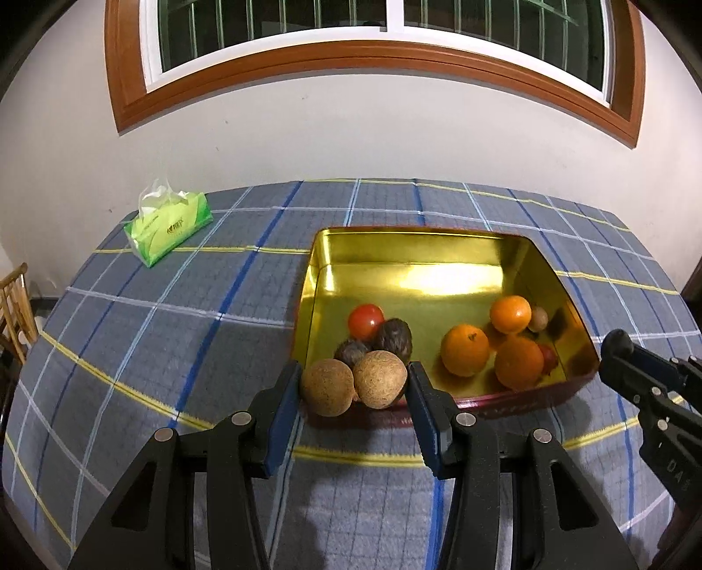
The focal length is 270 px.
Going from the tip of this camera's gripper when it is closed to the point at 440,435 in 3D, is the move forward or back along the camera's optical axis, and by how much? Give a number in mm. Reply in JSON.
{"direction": "back", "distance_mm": 61}

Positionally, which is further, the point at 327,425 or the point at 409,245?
the point at 409,245

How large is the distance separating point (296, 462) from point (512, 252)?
296 mm

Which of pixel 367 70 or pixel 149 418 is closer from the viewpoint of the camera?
pixel 149 418

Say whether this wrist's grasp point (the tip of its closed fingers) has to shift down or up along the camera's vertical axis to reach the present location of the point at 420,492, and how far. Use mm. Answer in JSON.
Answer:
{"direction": "down", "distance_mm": 94}

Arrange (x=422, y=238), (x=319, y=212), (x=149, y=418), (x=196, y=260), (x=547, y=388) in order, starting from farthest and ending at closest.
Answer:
(x=319, y=212) > (x=196, y=260) > (x=422, y=238) > (x=149, y=418) > (x=547, y=388)

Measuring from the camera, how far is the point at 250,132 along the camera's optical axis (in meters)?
0.51

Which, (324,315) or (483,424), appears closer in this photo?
(483,424)

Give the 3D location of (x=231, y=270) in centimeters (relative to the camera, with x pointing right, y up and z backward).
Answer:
(-14.5, 3.1, -29.8)

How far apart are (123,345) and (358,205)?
0.37m

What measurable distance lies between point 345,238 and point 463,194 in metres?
0.29

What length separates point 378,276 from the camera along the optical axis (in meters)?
0.28

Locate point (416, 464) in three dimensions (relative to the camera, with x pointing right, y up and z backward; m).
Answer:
(0.043, -0.113, -0.153)

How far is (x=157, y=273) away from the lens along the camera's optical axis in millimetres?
303

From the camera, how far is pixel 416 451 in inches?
6.28

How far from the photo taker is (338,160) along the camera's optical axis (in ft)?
1.85

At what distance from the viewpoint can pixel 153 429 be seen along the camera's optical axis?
16.2cm

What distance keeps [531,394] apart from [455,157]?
22.37 inches

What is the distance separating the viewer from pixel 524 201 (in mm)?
429

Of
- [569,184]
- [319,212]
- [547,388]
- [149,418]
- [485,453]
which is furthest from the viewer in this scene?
[569,184]

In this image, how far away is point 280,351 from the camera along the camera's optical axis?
222mm

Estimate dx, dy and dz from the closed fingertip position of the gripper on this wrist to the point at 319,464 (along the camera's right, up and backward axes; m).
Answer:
(-0.022, -0.078, -0.026)

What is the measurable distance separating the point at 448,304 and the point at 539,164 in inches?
22.88

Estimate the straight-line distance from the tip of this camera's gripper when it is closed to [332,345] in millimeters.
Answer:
95

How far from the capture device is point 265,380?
0.663ft

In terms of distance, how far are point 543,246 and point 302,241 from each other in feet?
1.14

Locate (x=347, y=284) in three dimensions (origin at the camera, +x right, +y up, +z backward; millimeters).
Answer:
(-5, 12, -273)
